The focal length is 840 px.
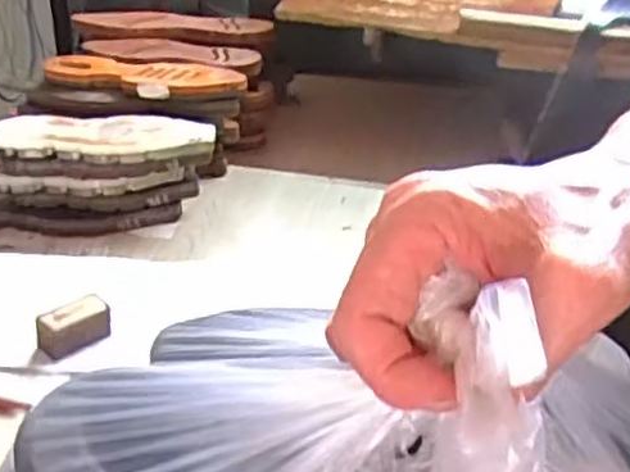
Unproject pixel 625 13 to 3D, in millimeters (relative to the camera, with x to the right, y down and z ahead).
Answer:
(412, -296, 1131)

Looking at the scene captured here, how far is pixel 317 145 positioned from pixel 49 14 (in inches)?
32.05

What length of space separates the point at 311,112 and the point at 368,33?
0.15m

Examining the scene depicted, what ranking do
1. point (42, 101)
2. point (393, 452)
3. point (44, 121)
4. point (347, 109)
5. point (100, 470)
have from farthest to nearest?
point (347, 109) > point (42, 101) > point (44, 121) > point (100, 470) > point (393, 452)

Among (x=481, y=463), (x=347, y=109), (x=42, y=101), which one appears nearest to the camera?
(x=481, y=463)

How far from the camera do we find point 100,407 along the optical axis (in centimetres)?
33.1

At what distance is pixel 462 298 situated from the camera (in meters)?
0.27

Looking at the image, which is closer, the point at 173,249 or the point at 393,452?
the point at 393,452

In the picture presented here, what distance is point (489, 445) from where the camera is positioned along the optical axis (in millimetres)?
221

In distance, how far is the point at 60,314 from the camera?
0.80 m

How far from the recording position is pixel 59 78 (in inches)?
45.41

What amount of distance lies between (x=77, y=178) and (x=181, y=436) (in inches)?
29.38

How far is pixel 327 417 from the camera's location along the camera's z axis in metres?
0.28

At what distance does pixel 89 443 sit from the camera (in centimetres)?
32.1

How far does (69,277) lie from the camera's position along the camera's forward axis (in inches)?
36.29

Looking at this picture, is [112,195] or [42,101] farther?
[42,101]

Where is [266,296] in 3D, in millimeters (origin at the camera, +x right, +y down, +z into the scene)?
(-59, 73, 1003)

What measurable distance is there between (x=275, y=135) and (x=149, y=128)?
27.4 cm

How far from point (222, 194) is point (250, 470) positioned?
0.87 metres

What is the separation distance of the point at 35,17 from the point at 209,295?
109.9cm

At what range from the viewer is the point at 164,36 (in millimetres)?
1262

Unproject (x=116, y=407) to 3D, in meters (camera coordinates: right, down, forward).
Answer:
(-0.078, 0.067, 0.326)
